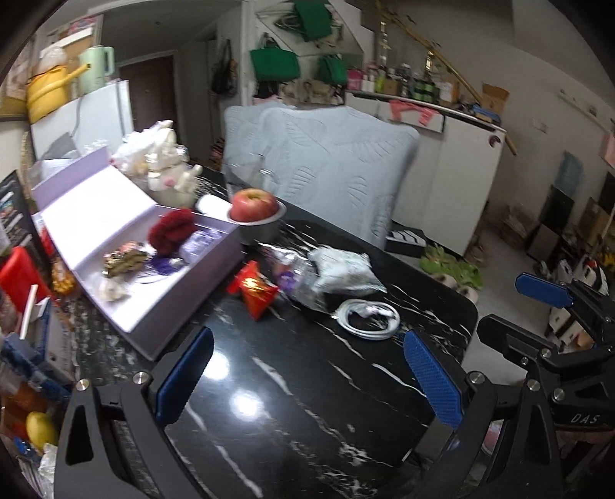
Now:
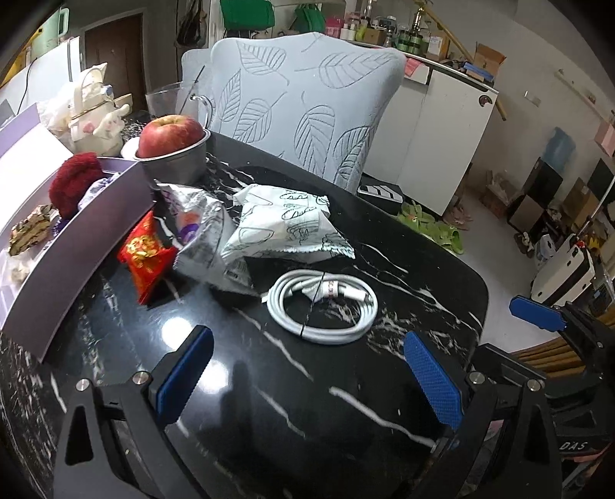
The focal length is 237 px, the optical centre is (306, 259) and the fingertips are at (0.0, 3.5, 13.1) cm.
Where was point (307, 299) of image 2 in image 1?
[359, 316]
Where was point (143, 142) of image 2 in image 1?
[238, 210]
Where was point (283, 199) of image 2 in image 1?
[344, 258]
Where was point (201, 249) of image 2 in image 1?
[302, 287]
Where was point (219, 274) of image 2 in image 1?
[311, 302]
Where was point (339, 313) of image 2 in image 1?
[376, 324]
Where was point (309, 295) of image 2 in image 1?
[360, 314]
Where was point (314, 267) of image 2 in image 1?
[362, 297]
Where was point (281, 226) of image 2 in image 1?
[347, 275]
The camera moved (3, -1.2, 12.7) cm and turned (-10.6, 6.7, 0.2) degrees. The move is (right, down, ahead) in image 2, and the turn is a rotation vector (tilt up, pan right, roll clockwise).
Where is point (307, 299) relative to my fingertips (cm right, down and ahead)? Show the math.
In image 1: (359, 316)
Lens distortion: too large to triangulate
Depth by eye ≈ 17.1 cm
Right of the camera = (x - centre x) × depth / focal length = (307 - 306) × 17.1 / 237 = 0.1 cm
Down from the camera = (y - centre y) × depth / focal length = (299 - 259) × 17.1 / 237 = 2.9 cm
Offset = (right, down, depth) - fingertips = (0.1, 2.9, 17.1) - (0.0, 3.5, 13.1) = (0.1, -0.6, 4.0) cm
Between the fingers? no
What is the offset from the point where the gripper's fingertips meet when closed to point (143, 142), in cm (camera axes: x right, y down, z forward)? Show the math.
In image 1: (238, 210)
Lens distortion: too large to triangulate
Depth by eye ≈ 18.2 cm
Right of the camera ≈ -17.2 cm
Down from the camera ≈ -12.4 cm
Offset = (right, down, depth) - fingertips = (-17.2, -12.4, 18.2) - (0.0, 3.5, 13.1) = (-17.2, -15.9, 5.1) cm
Between the fingers? no
